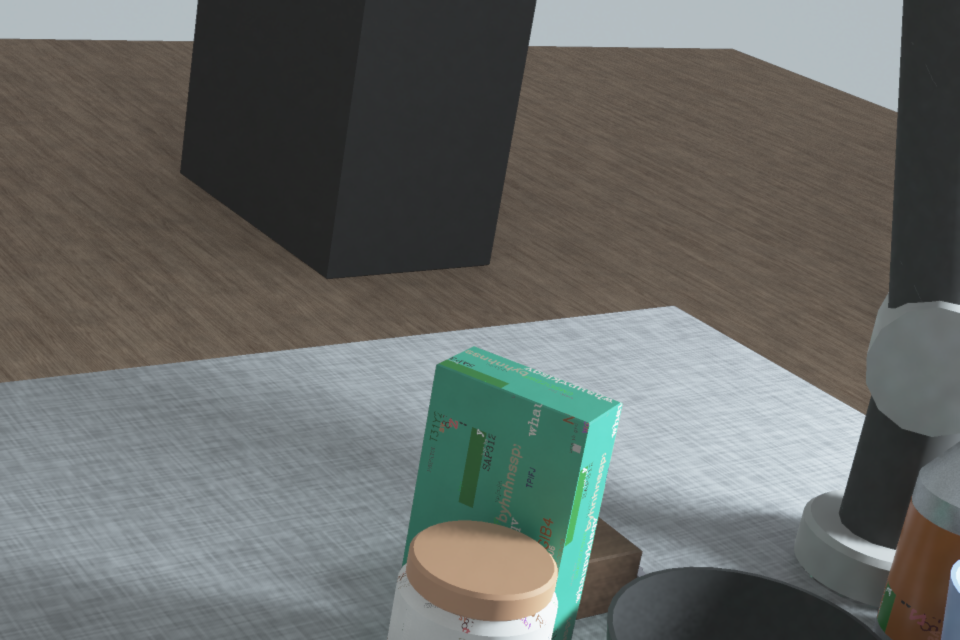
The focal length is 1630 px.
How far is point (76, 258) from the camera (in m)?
3.503
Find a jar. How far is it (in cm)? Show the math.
Pixel: (474, 586)
Edge pixels: (397, 580), (556, 580)
Size in pixels = 556 - 397 = 159 px
Real size ≈ 7.9 cm
Distance from the camera = focal length * real size / size in pixels = 1630 * 7.9 / 159 = 81.0 cm
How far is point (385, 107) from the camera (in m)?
3.542
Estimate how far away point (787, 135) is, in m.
5.701
